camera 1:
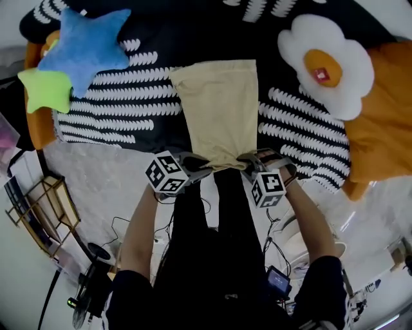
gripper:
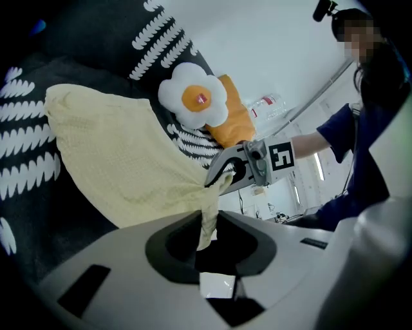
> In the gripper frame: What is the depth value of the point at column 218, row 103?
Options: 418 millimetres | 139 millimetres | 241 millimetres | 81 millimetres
418 millimetres
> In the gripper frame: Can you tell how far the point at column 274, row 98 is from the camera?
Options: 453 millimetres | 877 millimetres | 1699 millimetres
877 millimetres
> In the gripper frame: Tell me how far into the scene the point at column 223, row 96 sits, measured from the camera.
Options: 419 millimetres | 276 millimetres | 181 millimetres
419 millimetres
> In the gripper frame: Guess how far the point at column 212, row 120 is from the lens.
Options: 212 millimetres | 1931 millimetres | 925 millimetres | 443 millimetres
443 millimetres
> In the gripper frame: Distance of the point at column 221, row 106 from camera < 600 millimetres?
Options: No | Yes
Yes
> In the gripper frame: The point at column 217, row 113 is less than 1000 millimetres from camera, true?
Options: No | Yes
Yes
